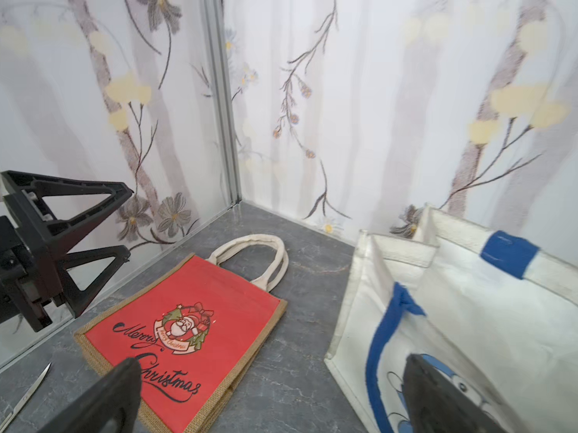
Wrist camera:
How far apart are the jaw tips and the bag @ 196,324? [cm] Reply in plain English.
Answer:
The bag @ 196,324 lies roughly 39.3 cm from the fingertips.
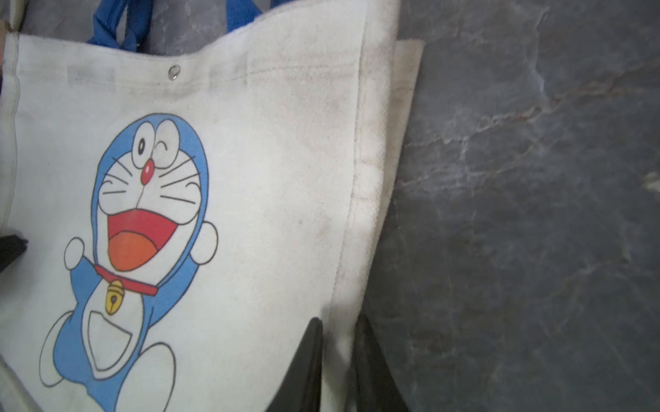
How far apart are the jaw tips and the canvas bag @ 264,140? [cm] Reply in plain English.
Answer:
The canvas bag @ 264,140 lies roughly 8.8 cm from the fingertips.
